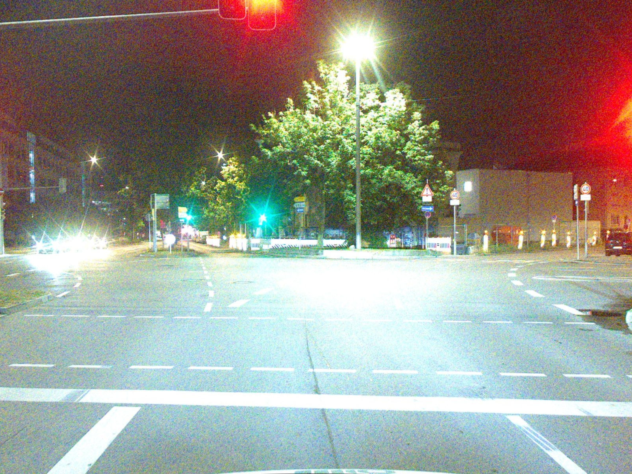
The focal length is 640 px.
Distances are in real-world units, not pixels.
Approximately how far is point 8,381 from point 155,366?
1524 mm

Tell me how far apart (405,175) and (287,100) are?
10.0 metres

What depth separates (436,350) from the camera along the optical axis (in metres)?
8.46

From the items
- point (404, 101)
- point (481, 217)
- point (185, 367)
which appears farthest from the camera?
point (481, 217)

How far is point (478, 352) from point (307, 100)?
123 ft

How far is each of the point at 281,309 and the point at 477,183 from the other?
65.8 m

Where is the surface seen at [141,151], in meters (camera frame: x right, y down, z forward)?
(-16.62, -7.76, 60.49)

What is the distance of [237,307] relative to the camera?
43.3ft

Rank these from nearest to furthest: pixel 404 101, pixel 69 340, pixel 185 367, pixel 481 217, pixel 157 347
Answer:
pixel 185 367
pixel 157 347
pixel 69 340
pixel 404 101
pixel 481 217

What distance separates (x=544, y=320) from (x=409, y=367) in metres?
4.74

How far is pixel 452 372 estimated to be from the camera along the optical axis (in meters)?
7.14

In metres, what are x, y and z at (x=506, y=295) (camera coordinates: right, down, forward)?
(4.54, 1.33, 15.27)

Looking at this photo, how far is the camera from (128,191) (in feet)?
199

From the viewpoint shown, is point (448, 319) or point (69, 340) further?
point (448, 319)

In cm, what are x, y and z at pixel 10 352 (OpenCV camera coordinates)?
(-398, 143, 828)

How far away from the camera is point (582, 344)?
8.92 metres

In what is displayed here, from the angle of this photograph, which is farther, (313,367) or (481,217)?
(481,217)

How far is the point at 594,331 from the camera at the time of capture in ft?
32.9

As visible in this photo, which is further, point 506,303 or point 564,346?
point 506,303

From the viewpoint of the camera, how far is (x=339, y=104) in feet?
141

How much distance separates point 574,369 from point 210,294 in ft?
33.4

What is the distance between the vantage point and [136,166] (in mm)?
60933

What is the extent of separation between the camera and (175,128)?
199 ft
